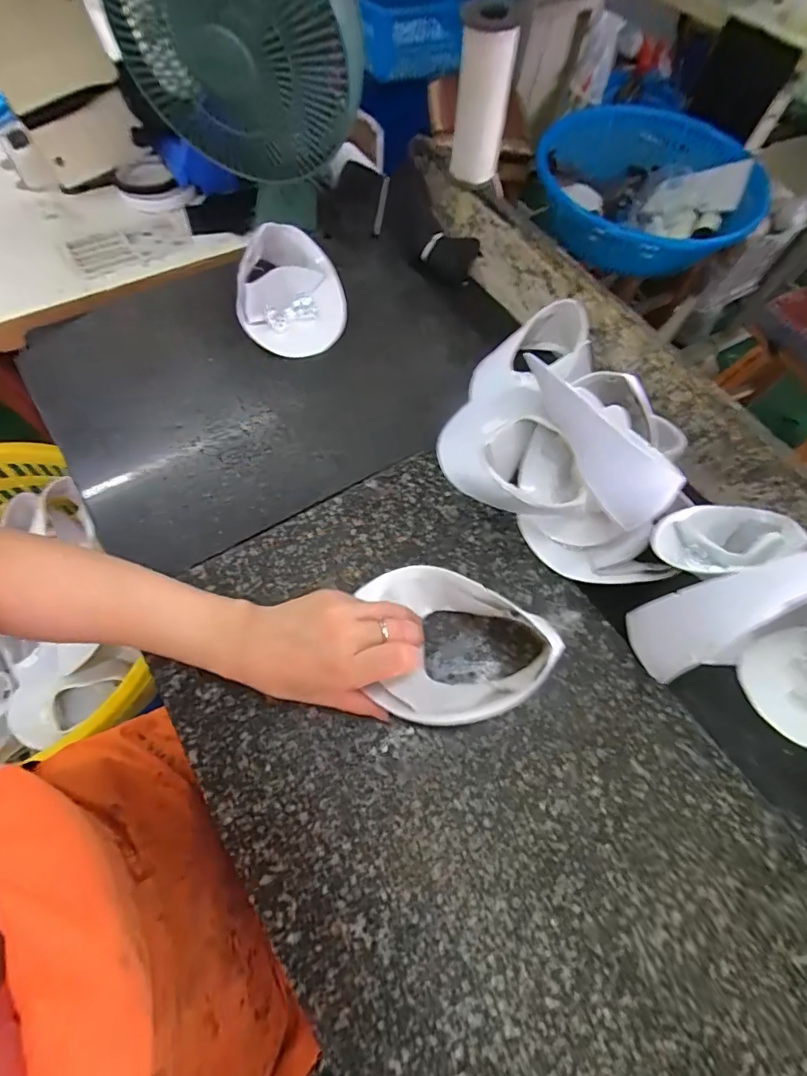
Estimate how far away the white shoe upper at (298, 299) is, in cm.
55.4
